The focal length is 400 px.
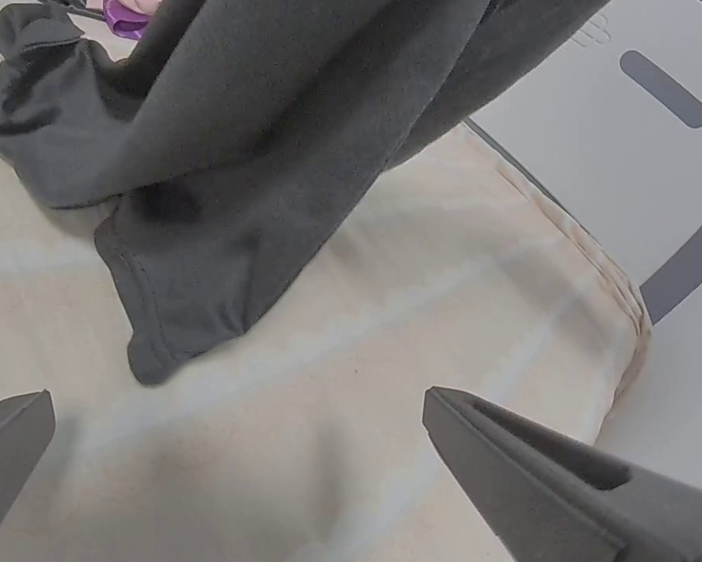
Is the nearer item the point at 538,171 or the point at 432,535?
the point at 432,535

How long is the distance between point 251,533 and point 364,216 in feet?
0.75

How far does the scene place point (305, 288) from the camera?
22.0 centimetres

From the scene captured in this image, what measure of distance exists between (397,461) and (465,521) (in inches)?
1.89

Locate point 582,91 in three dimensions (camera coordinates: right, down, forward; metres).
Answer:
(0.384, -0.277, 0.579)

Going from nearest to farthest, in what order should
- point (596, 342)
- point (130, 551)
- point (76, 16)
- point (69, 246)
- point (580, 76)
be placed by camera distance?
1. point (130, 551)
2. point (69, 246)
3. point (76, 16)
4. point (596, 342)
5. point (580, 76)

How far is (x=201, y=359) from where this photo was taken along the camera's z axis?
0.16 m

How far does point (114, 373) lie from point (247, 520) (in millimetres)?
70

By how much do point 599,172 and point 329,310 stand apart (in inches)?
22.70

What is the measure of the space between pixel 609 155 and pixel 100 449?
2.331ft

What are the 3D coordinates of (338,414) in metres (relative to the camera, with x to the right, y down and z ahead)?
(-0.004, 0.059, 0.181)

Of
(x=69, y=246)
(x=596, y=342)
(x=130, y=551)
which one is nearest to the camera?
(x=130, y=551)

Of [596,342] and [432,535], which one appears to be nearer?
[432,535]

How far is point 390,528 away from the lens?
0.16 m

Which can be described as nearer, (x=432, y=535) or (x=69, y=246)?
(x=69, y=246)

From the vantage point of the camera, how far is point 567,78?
0.59m

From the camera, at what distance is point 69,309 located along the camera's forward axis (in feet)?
0.43

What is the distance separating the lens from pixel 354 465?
169 mm

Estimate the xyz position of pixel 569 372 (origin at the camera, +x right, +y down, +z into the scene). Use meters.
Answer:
(0.187, 0.081, 0.341)

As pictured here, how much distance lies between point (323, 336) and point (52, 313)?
0.411 ft

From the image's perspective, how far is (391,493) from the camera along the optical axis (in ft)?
0.56

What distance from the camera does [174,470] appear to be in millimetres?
124

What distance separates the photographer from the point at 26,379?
0.353 feet
